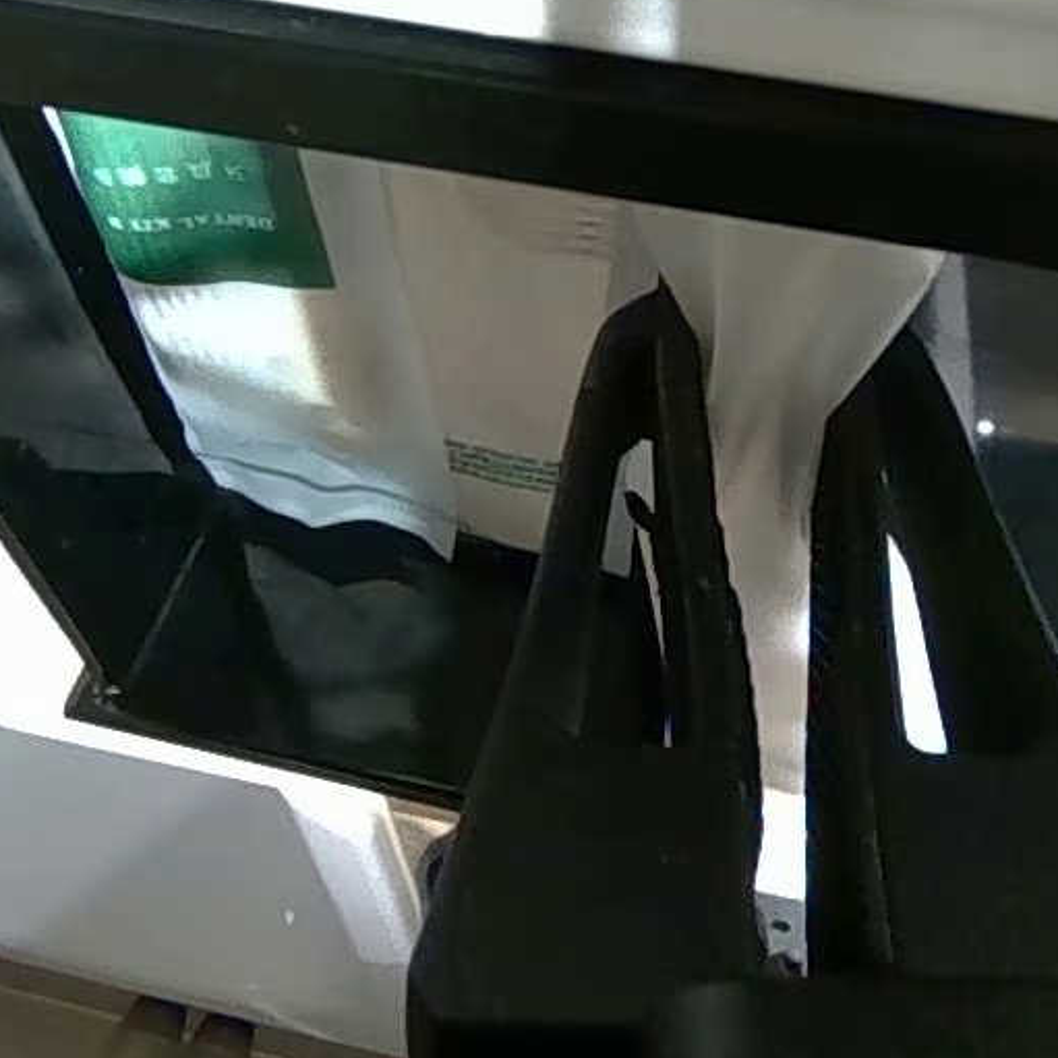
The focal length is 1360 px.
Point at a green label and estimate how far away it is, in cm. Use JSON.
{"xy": [195, 193], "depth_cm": 14.9}
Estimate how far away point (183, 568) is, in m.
0.213
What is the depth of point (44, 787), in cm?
107.7
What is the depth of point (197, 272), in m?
0.161
